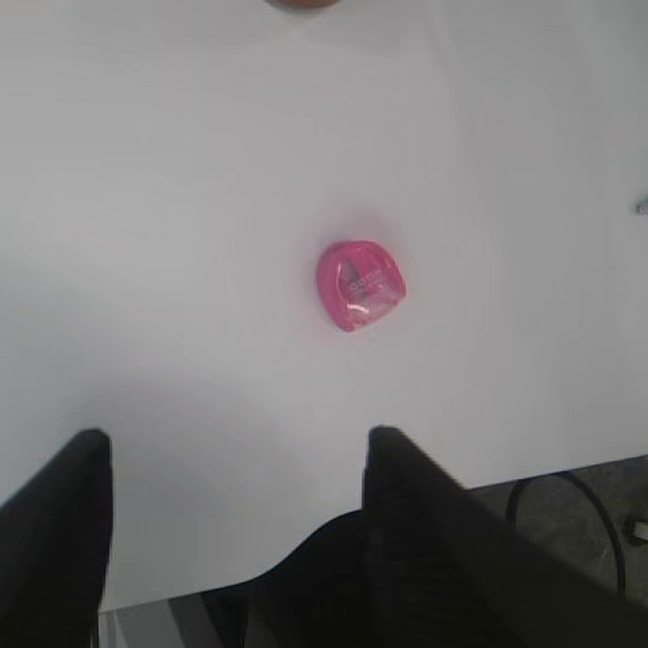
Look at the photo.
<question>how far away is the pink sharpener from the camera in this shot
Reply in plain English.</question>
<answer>That's 31.1 centimeters.</answer>
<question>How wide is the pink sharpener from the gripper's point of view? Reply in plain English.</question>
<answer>Somewhere near 3.9 centimeters.</answer>
